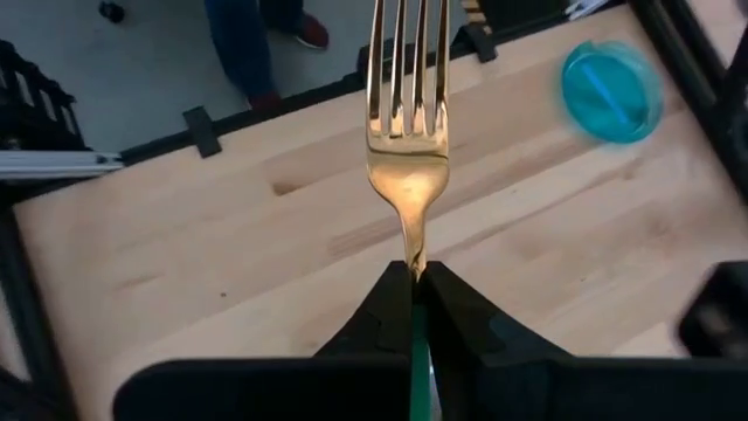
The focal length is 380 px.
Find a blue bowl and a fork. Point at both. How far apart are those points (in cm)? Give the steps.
Blue bowl: at (611, 85), depth ≈ 54.0 cm
Fork: at (406, 152), depth ≈ 11.0 cm
Offset in the image plane ≈ 37.0 cm
Depth offset = 54.0 - 11.0 = 43.0 cm
Total distance = sqrt(offset in the image plane^2 + depth offset^2) = sqrt(37.0^2 + 43.0^2) = 56.7 cm
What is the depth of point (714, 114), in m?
0.532
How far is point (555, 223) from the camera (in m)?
0.480
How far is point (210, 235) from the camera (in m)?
0.409
